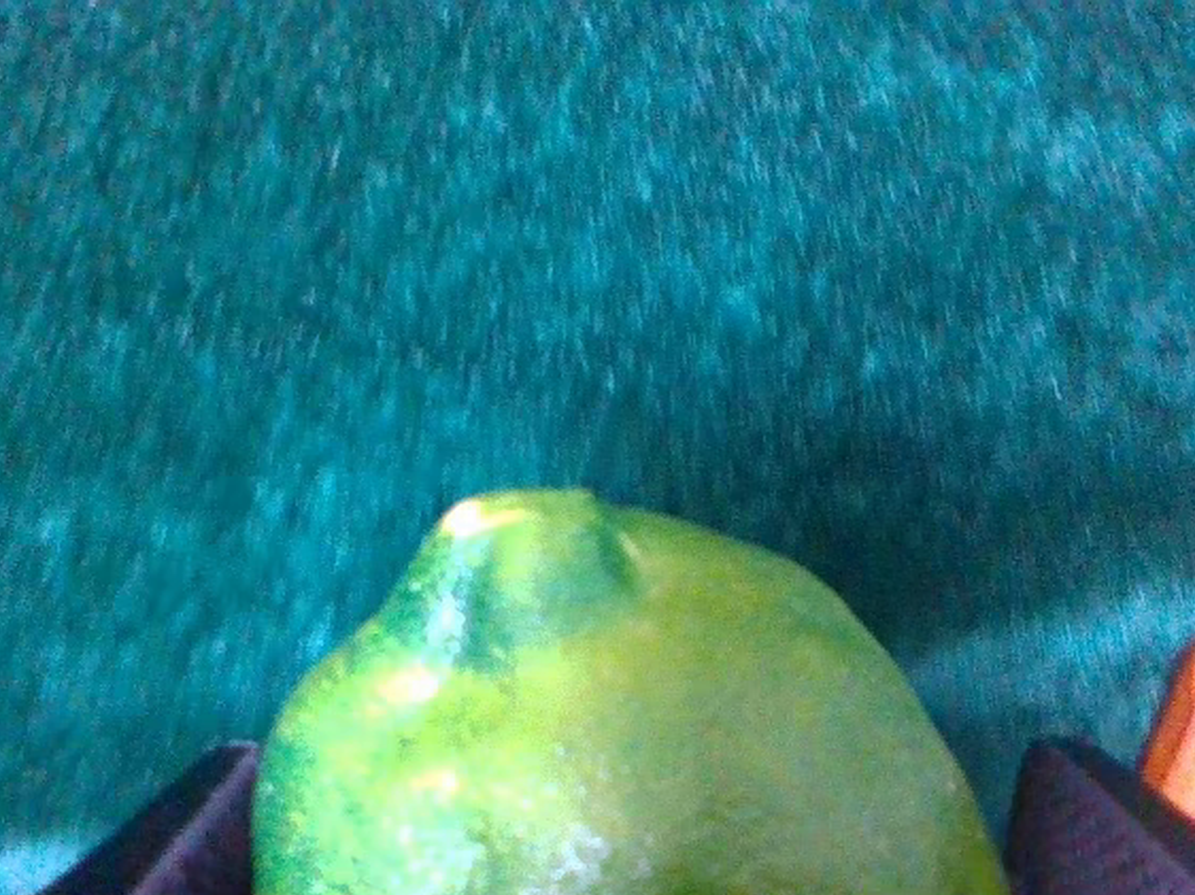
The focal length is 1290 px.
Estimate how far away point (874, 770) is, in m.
0.097
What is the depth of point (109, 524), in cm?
18.7
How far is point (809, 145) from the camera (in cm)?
18.6
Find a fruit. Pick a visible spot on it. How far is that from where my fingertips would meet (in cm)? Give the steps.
Where the fingertips would meet: pixel (639, 831), depth ≈ 12.4 cm
Fruit: pixel (613, 774), depth ≈ 8.8 cm
Ahead = object depth - fingertip depth = 8.8 - 12.4 = -3.6 cm
Right of the fingertips ≈ -0.3 cm
Down from the fingertips ≈ -1.3 cm
Distance = sqrt(ahead^2 + right^2 + down^2) = sqrt((-3.6)^2 + (-0.3)^2 + (-1.3)^2) = 3.8 cm
